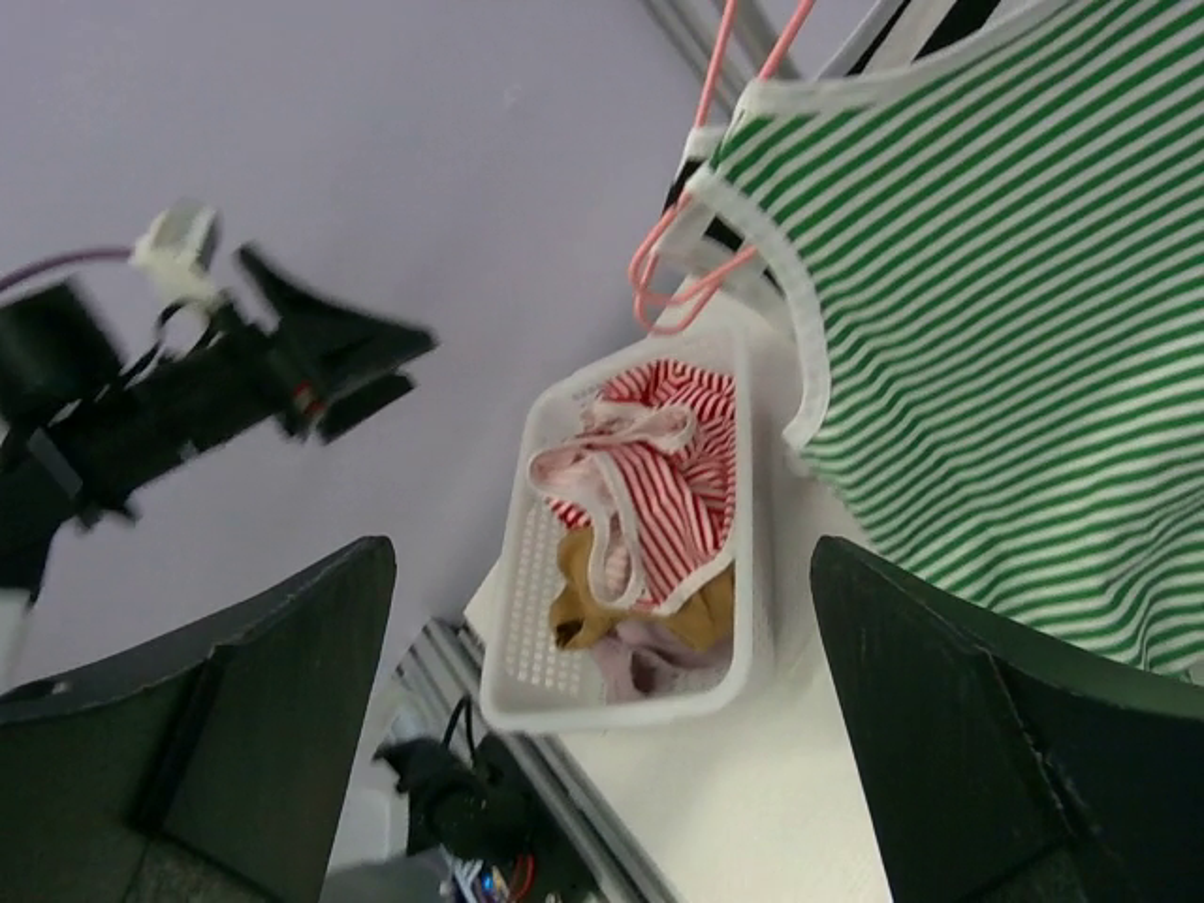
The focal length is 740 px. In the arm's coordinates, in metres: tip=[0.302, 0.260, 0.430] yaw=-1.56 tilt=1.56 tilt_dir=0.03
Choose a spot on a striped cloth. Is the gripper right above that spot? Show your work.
Striped cloth: at (649, 465)
Going straight down, the gripper lands at: (1094, 862)
Gap right in the image: about -0.183 m
Gap up in the image: about 0.282 m
Image right, in the arm's axes = (cos(yaw), sin(yaw)) = (cos(-1.56), sin(-1.56)) = (0.011, -1.000)
Image up, in the arm's axes = (-sin(yaw), cos(yaw)) = (1.000, 0.011)
Move = gap right * image right + gap up * image up = -0.183 * (0.011, -1.000) + 0.282 * (1.000, 0.011) = (0.280, 0.186) m
New position = tip + move = (0.302, 0.260) + (0.280, 0.186) = (0.582, 0.446) m
Length of the move = sqrt(0.280^2 + 0.186^2) = 0.336 m
Lined up (within 0.02 m)? 0.336 >= 0.02, so no
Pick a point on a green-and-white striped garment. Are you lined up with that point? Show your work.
Green-and-white striped garment: at (975, 224)
Going straight down, the gripper lands at: (1094, 862)
Gap right in the image: about 0.088 m (measured parallel to the ground, though from here the point appears left of the landing spot)
Gap up in the image: about 0.186 m
Image right, in the arm's axes = (cos(yaw), sin(yaw)) = (cos(-1.56), sin(-1.56)) = (0.011, -1.000)
Image up, in the arm's axes = (-sin(yaw), cos(yaw)) = (1.000, 0.011)
Move = gap right * image right + gap up * image up = 0.088 * (0.011, -1.000) + 0.186 * (1.000, 0.011) = (0.187, -0.086) m
New position = tip + move = (0.302, 0.260) + (0.187, -0.086) = (0.489, 0.174) m
Length of the move = sqrt(0.187^2 + (-0.086)^2) = 0.206 m
Lined up (within 0.02 m)? 0.206 >= 0.02, so no
